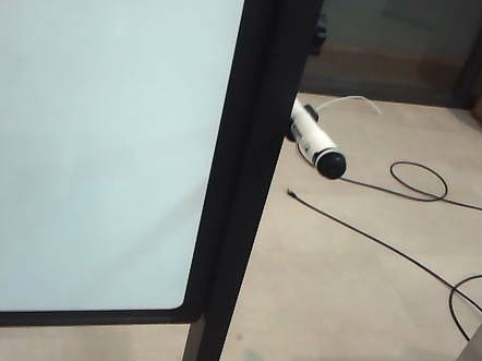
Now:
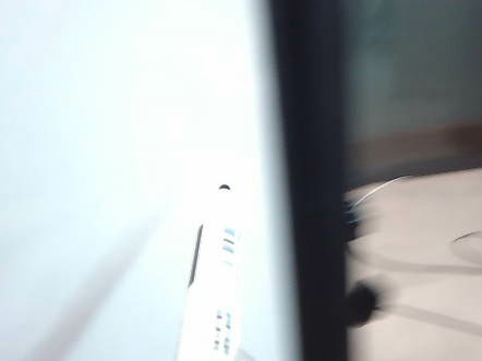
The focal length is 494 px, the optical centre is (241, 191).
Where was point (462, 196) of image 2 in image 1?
[413, 127]
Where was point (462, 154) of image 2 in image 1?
[427, 88]
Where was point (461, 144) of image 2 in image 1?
[430, 78]
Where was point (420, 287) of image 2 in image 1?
[347, 196]
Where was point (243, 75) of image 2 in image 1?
out of view
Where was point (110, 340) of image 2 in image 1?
[58, 81]
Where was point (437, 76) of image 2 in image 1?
[431, 2]
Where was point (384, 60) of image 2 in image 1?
out of view
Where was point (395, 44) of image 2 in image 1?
out of view
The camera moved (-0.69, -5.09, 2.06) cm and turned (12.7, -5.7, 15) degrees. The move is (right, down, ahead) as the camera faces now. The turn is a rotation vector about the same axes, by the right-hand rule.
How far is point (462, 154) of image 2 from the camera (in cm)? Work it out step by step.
Same point in image 1: (427, 88)
Lens distortion: small
Without the rotation = (427, 88) rotated by (-12.7, 5.7, -15) degrees = (458, 145)
Shift in y = 145 - 154 = -9 px, too small to triangulate
Depth ≈ 275.0 cm
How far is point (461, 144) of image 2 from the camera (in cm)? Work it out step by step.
Same point in image 1: (430, 78)
Lens distortion: small
Without the rotation = (430, 78) rotated by (-12.7, 5.7, -15) degrees = (458, 135)
Shift in y = 135 - 144 = -9 px, too small to triangulate
Depth ≈ 274.1 cm
